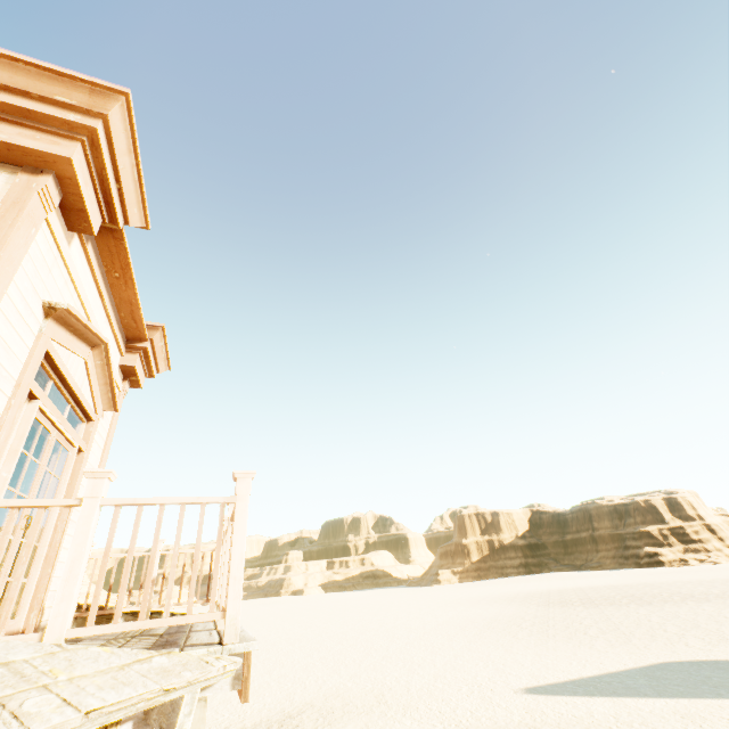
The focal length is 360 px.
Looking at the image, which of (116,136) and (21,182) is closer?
(21,182)

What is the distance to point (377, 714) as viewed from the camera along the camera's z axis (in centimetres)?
1119

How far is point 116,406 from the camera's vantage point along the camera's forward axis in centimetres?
570

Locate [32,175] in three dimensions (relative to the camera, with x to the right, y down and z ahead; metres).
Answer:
(-2.99, -1.70, 3.29)

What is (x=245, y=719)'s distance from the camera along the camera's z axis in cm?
1187

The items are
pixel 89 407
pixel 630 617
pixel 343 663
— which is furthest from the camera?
pixel 630 617

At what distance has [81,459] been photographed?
5043 mm

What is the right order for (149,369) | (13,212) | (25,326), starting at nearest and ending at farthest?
(13,212)
(25,326)
(149,369)

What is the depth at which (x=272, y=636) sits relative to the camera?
30.1m

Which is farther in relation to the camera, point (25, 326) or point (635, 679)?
point (635, 679)

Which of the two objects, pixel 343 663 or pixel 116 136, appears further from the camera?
pixel 343 663

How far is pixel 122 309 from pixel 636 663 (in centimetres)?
2024

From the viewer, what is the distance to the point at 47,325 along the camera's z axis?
3.64 m

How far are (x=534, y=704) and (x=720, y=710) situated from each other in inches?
177

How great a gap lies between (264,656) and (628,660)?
19.0m

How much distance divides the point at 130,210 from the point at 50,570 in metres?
3.88

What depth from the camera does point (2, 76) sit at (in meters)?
3.17

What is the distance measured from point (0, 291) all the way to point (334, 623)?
40.3 meters

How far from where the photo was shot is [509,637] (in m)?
20.7

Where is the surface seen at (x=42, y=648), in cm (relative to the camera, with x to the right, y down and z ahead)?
(-164, 145, 186)

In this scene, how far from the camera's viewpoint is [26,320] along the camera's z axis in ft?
11.0

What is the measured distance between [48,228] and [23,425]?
1.93m

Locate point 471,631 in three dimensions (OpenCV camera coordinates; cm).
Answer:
(689, 1729, 2359)
